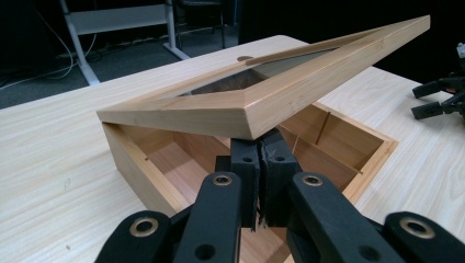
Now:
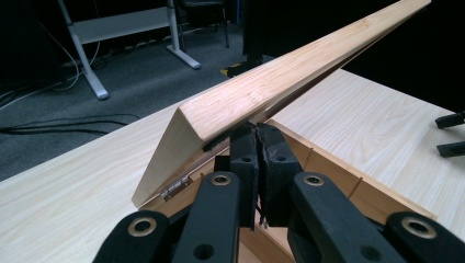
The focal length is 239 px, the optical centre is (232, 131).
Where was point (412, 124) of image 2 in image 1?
[391, 94]
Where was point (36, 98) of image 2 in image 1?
[28, 85]
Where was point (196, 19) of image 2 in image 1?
[194, 20]
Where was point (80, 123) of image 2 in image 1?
hidden
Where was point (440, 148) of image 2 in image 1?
[414, 110]
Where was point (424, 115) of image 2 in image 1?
[403, 88]
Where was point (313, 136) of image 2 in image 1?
hidden
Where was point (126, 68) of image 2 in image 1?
[121, 62]
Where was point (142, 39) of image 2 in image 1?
[138, 36]
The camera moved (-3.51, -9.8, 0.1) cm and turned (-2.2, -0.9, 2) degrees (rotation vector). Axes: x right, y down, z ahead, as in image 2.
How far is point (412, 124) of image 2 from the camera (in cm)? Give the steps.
In image 1: (391, 94)
Lens distortion: small
With the camera's turn undone = (391, 94) rotated by (2.2, 0.9, -2) degrees = (396, 78)
Parallax in y = 78 − 124 = -46 px
Pixels from centre = 78 − 131 = -53 px
Depth = (focal length × move down − pixels from centre × move ahead) / parallax = (239 × (-9.8) − (-53) × 0.1) / (-46) = (-2342.2 − (-5.3)) / (-46) = -2336.9 / (-46) = 50.8 cm
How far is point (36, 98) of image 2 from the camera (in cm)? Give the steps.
In image 1: (28, 85)
Lens distortion: small
With the camera's turn undone = (28, 85) rotated by (2.2, 0.9, -2) degrees = (31, 83)
Parallax in y = 83 − 98 = -15 px
Pixels from centre = 83 − 131 = -48 px
Depth = (focal length × move down − pixels from centre × move ahead) / parallax = (239 × (-9.8) − (-48) × 0.1) / (-15) = (-2342.2 − (-4.8)) / (-15) = -2337.4 / (-15) = 155.8 cm
